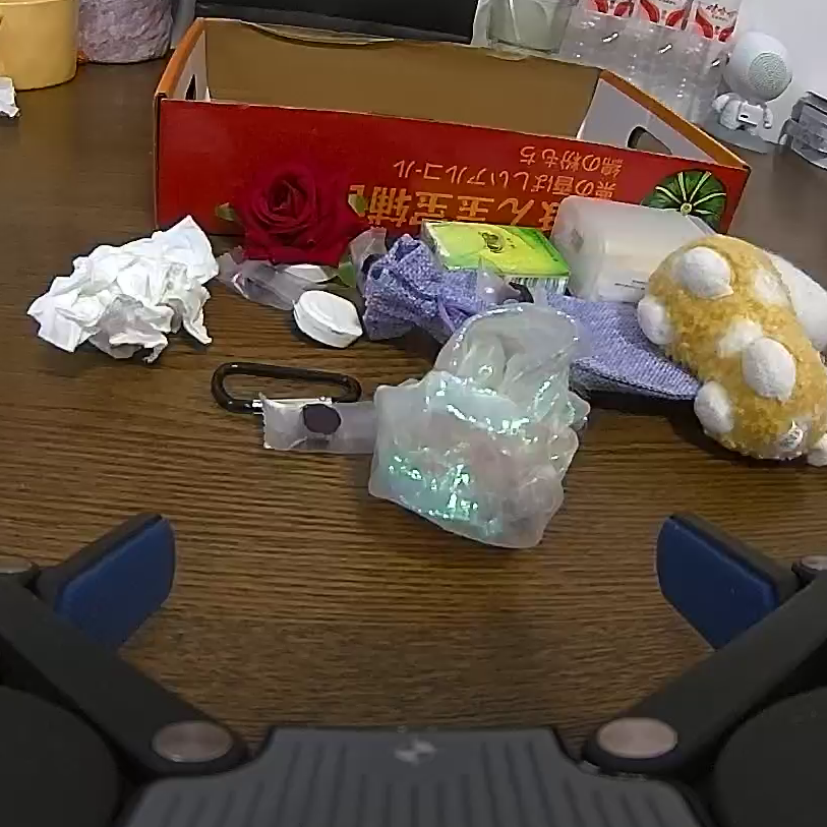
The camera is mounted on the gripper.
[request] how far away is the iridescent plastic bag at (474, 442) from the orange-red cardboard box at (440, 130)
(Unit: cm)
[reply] Roughly 20.6 centimeters.
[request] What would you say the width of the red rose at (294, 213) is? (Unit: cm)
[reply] About 5.6 centimeters across.
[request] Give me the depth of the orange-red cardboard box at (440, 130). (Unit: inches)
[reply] Roughly 14.4 inches.
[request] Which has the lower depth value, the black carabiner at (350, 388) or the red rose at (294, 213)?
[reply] The black carabiner is closer.
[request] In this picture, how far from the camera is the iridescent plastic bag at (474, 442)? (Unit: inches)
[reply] It's roughly 8.0 inches from the lens.
